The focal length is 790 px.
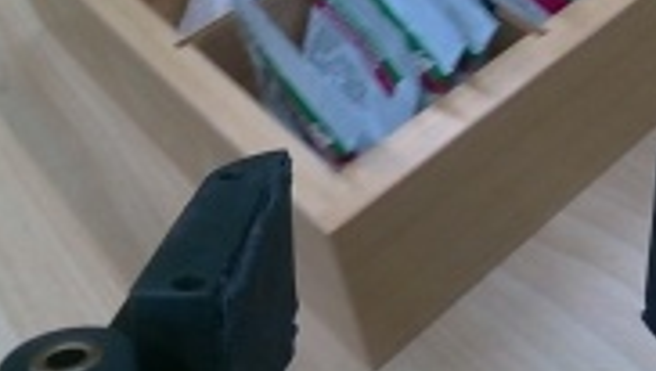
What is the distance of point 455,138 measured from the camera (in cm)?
18.7

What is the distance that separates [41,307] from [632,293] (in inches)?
7.55

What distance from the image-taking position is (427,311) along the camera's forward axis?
0.23m

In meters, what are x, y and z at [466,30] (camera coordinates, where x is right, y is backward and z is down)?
(0.035, -0.193, -0.039)

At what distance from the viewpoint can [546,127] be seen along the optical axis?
0.702ft

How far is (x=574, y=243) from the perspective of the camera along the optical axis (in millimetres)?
249

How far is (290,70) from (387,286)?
6.2 cm

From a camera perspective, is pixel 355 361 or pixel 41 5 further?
pixel 41 5

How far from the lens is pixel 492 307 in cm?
24.1

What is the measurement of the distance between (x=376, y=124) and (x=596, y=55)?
0.07m

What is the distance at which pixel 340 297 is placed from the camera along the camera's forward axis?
0.20 meters

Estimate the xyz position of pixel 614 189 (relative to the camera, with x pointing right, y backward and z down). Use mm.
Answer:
(98, -258, 1)

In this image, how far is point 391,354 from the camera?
0.773 ft

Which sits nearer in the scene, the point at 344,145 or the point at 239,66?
the point at 344,145

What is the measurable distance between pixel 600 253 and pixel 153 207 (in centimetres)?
15.6

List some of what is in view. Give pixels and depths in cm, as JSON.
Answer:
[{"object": "box", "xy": [401, 243], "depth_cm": 19.9}]

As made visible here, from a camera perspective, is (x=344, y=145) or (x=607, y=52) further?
(x=607, y=52)

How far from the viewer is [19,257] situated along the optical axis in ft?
0.94
